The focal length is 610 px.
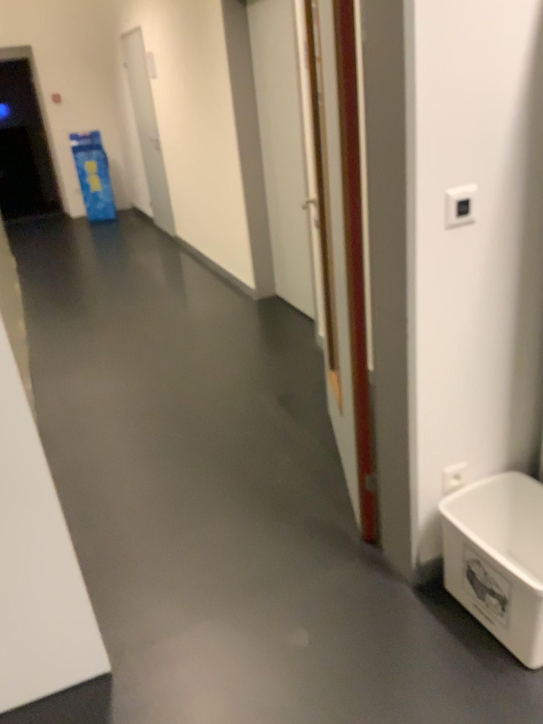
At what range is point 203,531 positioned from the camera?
2211 mm

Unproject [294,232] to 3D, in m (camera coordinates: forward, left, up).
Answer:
(3.98, -0.16, 0.80)

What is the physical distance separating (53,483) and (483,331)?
1.82 meters

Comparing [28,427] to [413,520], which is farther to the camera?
[413,520]

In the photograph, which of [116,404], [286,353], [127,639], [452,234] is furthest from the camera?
[286,353]

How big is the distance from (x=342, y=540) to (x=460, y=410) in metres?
0.65

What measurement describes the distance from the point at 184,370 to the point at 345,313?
1789 mm

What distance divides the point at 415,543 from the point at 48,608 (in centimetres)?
105

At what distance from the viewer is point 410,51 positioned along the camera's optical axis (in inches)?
51.7

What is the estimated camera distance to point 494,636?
1.65 metres

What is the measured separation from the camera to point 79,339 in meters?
4.04

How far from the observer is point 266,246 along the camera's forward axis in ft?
14.3

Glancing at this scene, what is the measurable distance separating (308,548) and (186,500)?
56 centimetres

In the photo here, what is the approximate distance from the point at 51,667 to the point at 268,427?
1.40m

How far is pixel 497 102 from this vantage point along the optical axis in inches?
57.0

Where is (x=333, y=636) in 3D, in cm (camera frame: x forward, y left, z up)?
(175, -18, -81)

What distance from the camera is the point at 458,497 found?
6.10ft

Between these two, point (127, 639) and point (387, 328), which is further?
point (127, 639)

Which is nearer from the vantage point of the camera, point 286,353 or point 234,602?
point 234,602

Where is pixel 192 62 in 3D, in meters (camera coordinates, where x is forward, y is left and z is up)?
(4.55, 0.58, 2.17)

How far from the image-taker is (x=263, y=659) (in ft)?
5.59

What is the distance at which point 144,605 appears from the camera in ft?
6.29

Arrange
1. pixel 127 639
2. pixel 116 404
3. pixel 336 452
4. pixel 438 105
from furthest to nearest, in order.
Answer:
pixel 116 404, pixel 336 452, pixel 127 639, pixel 438 105
